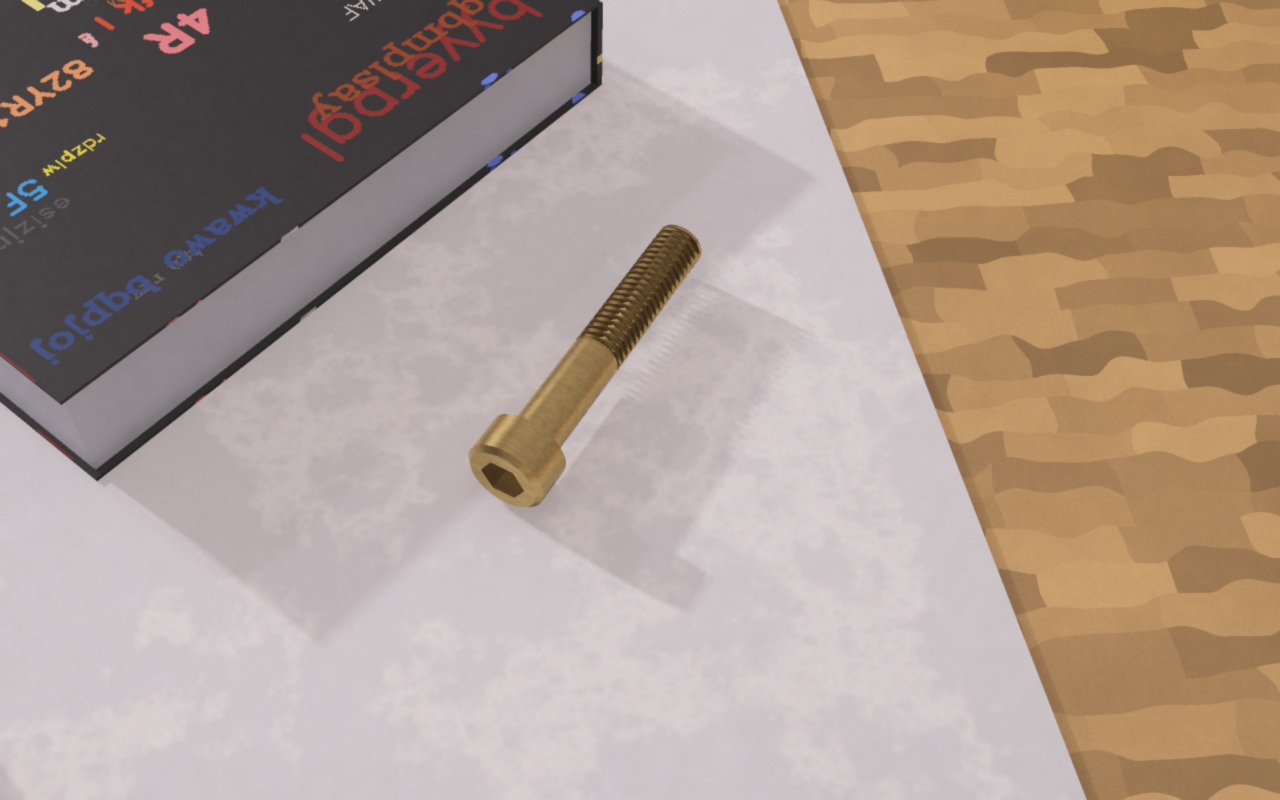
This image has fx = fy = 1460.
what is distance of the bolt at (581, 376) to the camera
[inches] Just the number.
12.5
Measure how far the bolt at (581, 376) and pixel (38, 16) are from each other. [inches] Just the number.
6.8
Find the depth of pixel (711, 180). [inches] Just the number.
14.8
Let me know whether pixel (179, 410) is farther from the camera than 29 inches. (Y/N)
N
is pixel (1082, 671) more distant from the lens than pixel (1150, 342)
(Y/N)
N
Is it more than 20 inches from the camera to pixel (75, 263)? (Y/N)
N
